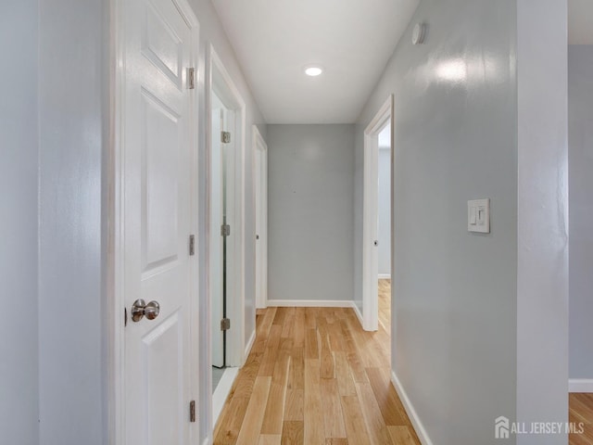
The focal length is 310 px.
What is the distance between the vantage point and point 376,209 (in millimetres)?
3273

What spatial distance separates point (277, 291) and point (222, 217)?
200 cm

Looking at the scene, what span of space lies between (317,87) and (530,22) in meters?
2.14

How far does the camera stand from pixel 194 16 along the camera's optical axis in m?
1.41

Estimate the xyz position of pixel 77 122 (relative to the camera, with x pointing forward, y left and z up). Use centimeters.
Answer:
(72, 51, 23)

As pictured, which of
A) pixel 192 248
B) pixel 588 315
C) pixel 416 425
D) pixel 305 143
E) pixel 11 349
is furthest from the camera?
pixel 305 143

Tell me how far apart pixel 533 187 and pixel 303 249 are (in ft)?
10.9

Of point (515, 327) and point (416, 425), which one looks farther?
point (416, 425)

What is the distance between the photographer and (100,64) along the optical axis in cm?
79

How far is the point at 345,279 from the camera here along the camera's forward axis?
13.5ft

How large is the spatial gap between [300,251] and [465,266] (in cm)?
299

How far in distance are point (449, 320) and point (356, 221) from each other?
8.52ft

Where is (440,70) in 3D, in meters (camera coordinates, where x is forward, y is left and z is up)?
(1.45, -0.68, 0.71)

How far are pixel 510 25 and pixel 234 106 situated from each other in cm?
188

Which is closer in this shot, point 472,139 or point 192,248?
point 472,139

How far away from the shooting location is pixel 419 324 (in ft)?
5.66

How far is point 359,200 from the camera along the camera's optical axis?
3717 mm

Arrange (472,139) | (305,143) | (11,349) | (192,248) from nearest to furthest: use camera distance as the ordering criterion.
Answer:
(11,349) < (472,139) < (192,248) < (305,143)

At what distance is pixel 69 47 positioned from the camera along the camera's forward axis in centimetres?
69

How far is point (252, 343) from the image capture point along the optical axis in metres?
2.90

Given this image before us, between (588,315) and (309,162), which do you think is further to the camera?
(309,162)

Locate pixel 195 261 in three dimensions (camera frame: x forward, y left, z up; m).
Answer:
(1.42, 0.46, -0.18)

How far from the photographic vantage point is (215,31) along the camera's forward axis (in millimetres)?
1771
